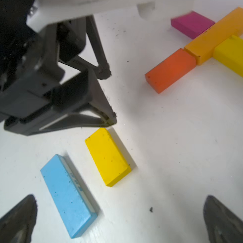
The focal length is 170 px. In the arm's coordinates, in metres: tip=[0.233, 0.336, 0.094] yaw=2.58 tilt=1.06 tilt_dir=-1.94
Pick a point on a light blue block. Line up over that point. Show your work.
Light blue block: pixel (67, 196)
Spot straight below the gripper: (145, 212)
Offset right in the picture: about -0.081 m
Offset up in the picture: about 0.015 m
Picture right, in the arm's axes = (cos(yaw), sin(yaw)) = (cos(2.58), sin(2.58)) = (-0.846, 0.533)
Picture up, in the arm's axes = (-sin(yaw), cos(yaw)) = (-0.533, -0.846)
Move = offset right * picture right + offset up * picture up = -0.081 * (-0.846, 0.533) + 0.015 * (-0.533, -0.846) = (0.061, -0.056) m
Target = tip + move = (0.233, 0.336) + (0.061, -0.056) = (0.294, 0.280) m
Length of the move = sqrt(0.061^2 + (-0.056)^2) = 0.083 m
Lined up before moving (within 0.02 m)? 0.083 >= 0.02, so no
